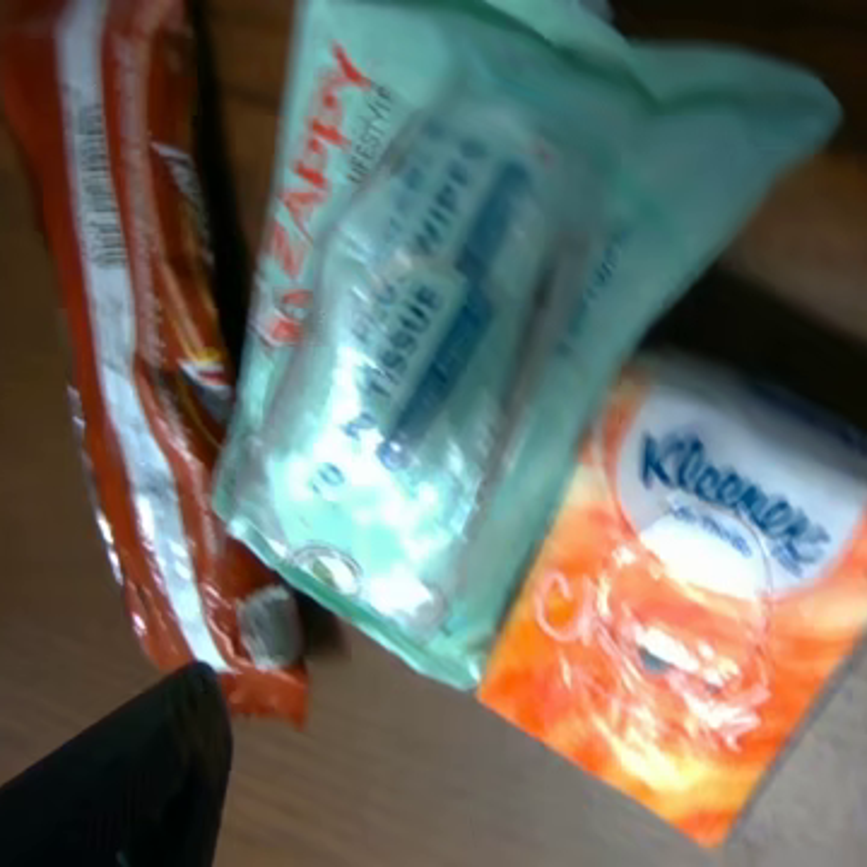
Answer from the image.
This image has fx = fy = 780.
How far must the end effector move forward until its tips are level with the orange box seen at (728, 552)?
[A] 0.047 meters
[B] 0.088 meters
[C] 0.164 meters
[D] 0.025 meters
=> [D] 0.025 meters
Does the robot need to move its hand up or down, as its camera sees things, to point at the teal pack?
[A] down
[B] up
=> [B] up
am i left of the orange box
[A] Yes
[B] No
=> [A] Yes
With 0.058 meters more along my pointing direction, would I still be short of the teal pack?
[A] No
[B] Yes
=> [A] No
